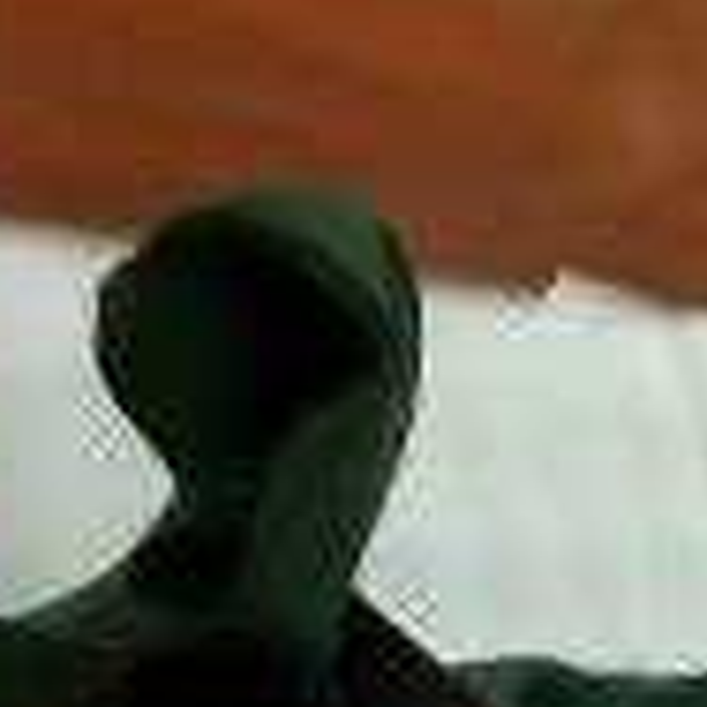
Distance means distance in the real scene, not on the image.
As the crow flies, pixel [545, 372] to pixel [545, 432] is 4.2 centimeters.
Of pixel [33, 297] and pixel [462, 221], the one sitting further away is pixel [462, 221].
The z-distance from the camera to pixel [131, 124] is 87.1 centimeters.
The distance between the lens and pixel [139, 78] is 89.4 centimeters.
